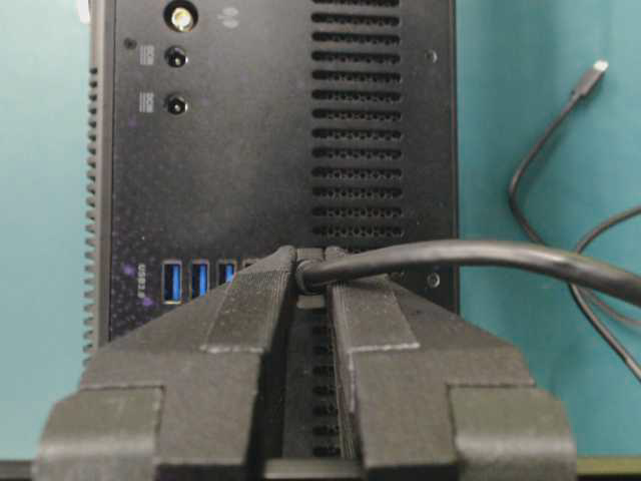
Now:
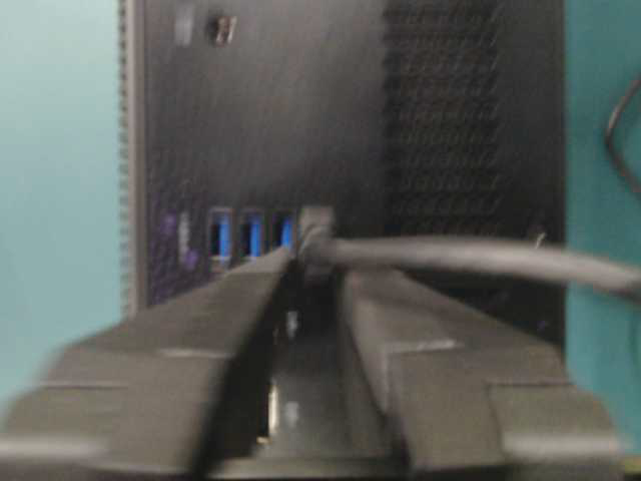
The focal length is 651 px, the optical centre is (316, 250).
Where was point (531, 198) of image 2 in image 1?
hidden
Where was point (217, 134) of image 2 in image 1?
[173, 190]
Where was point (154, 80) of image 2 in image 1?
[120, 144]
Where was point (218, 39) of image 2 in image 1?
[176, 109]
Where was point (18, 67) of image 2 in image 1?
out of view
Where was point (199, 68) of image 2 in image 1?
[159, 135]
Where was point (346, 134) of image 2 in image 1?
[281, 193]
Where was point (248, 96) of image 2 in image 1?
[200, 159]
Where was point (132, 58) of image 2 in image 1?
[101, 125]
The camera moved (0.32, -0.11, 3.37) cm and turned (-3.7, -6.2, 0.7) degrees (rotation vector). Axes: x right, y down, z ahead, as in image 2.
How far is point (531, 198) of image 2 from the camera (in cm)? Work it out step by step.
Match in image 1: hidden, so can't triangulate
Depth by eye ≈ 17.4 cm
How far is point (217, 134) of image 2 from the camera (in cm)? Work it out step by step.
Match in image 1: (173, 190)
Lens distortion: small
With the camera's turn undone = (173, 190) rotated by (3.7, 6.2, -0.7) degrees = (244, 150)
Parallax in x = 244 − 217 = 27 px
Pixels from centre = 244 − 316 = -72 px
Depth = (focal length × move right − pixels from centre × move ahead) ÷ parallax = (651 × 0.32 − (-72) × 3.37) ÷ 27 = (208.32 − (-242.64)) ÷ 27 = 450.96 ÷ 27 = 16.7 cm
